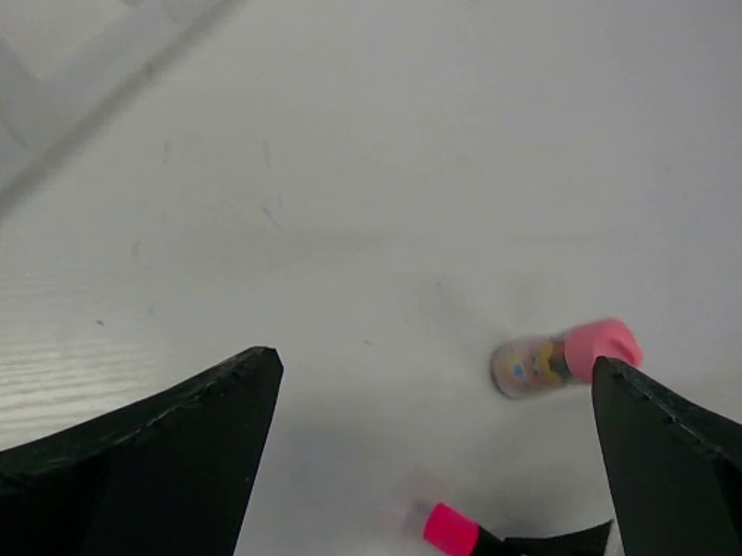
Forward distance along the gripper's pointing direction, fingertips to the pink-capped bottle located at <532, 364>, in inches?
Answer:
approx. 6.2 in
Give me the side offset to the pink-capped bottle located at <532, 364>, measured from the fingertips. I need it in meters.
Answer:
0.063 m right
